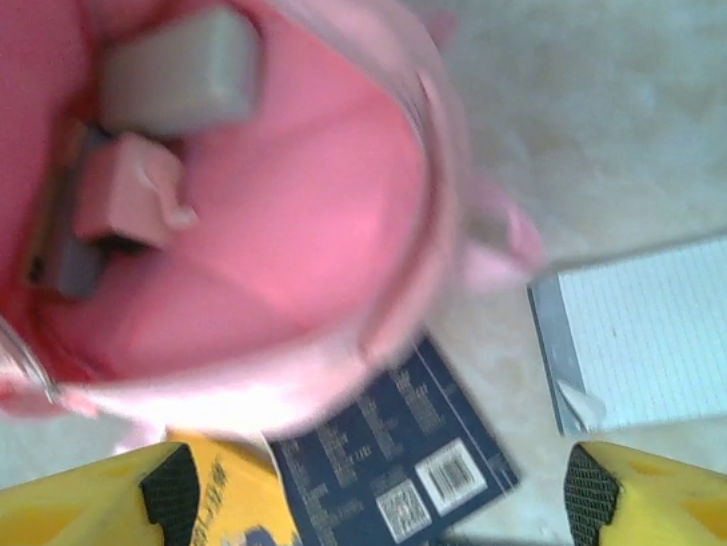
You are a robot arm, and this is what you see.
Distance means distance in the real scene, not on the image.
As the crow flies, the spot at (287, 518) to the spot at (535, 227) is 25.3 cm.
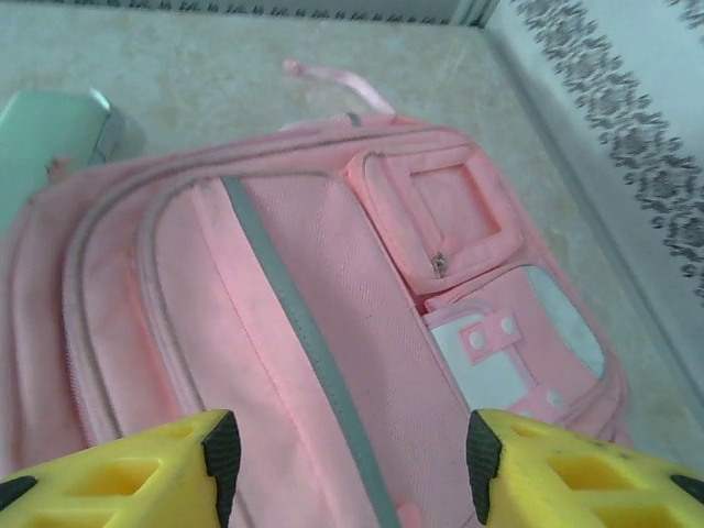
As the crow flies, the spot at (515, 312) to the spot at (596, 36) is 39.5 cm.
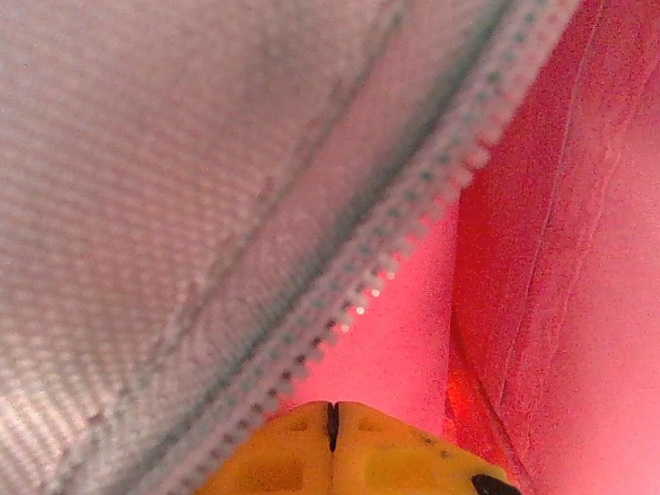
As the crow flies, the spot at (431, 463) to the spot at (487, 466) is 0.8 cm.
